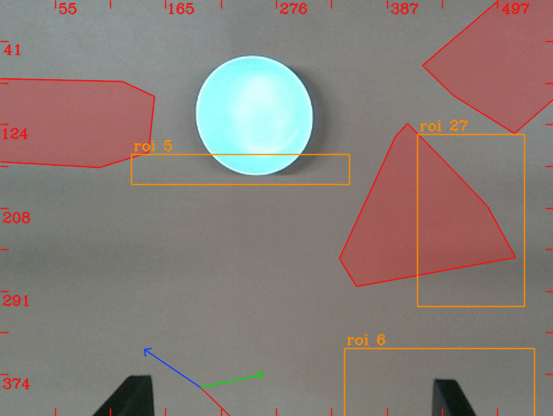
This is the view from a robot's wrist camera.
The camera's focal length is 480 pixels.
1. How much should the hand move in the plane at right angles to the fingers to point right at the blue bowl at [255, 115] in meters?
0.067 to the left / 0.128 up
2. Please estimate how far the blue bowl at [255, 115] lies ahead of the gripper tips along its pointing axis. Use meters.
0.381
